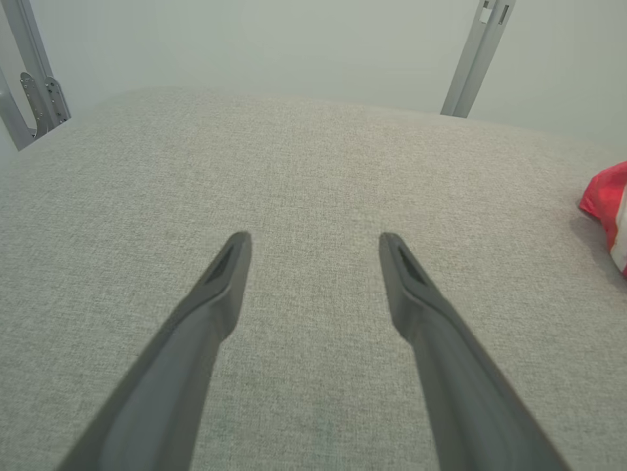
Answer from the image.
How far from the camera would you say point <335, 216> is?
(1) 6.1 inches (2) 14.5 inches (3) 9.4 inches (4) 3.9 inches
3
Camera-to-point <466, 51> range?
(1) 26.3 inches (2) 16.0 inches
1
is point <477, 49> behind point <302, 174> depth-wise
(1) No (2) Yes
2
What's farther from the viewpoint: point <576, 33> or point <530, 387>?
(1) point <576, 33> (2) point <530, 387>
1
